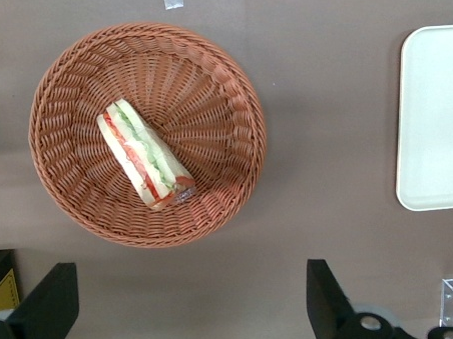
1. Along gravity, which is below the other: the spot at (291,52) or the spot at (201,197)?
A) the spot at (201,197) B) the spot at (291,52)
B) the spot at (291,52)
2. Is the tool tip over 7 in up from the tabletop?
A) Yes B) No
A) Yes
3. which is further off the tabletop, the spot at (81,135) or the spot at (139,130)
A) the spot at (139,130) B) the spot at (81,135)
A) the spot at (139,130)
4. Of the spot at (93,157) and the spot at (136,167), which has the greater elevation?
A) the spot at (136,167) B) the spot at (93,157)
A) the spot at (136,167)
